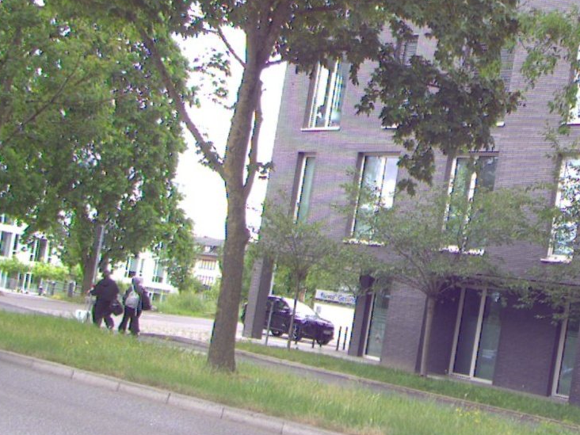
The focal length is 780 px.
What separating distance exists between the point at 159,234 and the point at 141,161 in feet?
10.2

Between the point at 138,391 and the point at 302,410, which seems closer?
the point at 302,410

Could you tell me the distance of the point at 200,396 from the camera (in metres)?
10.2

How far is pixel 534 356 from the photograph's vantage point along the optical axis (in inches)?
801

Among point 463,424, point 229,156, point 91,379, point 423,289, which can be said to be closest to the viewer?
point 463,424

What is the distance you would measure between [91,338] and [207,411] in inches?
252

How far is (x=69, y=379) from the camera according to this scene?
1163 centimetres

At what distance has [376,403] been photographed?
11.2 m

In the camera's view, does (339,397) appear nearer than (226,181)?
Yes

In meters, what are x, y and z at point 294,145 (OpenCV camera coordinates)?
(0.25, -2.29, 26.97)

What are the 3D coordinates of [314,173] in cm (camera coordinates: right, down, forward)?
(88, -134, 2597)

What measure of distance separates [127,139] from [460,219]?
870 inches

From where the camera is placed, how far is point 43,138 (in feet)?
68.5

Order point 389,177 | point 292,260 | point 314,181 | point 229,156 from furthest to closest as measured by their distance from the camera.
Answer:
point 389,177 > point 314,181 > point 292,260 > point 229,156

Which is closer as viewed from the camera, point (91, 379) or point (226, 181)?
point (91, 379)

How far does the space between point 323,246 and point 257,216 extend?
8.26 ft

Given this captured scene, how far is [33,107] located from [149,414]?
1258 cm

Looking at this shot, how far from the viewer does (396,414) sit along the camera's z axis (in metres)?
9.97

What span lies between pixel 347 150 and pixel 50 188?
669 inches

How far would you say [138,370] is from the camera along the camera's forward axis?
39.3 ft

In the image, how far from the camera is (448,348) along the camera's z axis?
73.9 ft

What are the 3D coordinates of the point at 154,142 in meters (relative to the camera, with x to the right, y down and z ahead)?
(-5.78, -3.12, 37.56)

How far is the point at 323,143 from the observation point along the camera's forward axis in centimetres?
2596
